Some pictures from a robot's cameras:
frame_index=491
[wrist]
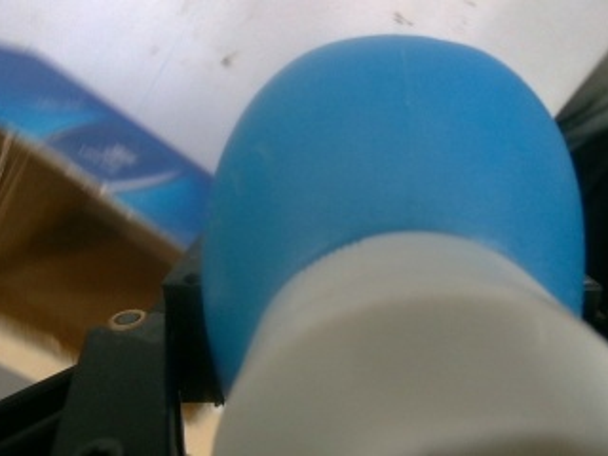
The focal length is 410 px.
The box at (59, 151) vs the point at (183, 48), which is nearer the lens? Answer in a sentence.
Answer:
The box at (59, 151) is in front.
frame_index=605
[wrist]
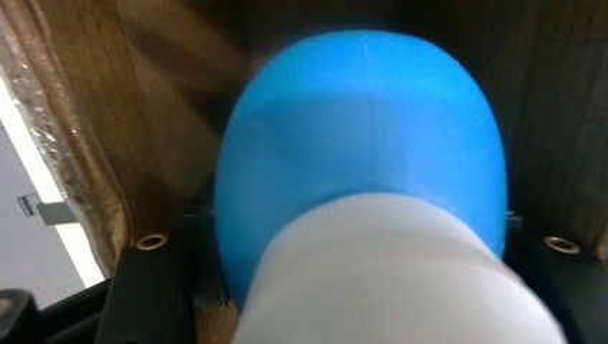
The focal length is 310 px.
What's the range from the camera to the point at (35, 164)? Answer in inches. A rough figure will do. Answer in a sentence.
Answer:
I'd estimate 10 inches.
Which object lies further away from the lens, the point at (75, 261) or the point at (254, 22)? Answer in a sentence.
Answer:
The point at (75, 261) is deeper.
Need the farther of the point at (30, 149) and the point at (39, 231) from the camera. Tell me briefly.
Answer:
Probably the point at (39, 231).
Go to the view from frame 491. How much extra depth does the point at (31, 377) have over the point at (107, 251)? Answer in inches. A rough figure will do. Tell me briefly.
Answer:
Just about 4 inches.
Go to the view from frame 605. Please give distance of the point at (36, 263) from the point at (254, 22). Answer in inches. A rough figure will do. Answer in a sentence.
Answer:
I get 13 inches.
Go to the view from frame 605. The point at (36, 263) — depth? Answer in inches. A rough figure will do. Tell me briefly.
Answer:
Depth: 12 inches.
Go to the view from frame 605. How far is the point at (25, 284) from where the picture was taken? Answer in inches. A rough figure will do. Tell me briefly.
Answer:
Approximately 13 inches.
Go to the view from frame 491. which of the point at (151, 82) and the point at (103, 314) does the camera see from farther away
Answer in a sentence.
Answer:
My answer is the point at (151, 82).
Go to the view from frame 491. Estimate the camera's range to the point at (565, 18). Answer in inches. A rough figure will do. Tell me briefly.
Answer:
Close to 13 inches.
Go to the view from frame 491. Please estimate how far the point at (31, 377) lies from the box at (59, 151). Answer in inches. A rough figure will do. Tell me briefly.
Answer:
Somewhere around 14 inches.
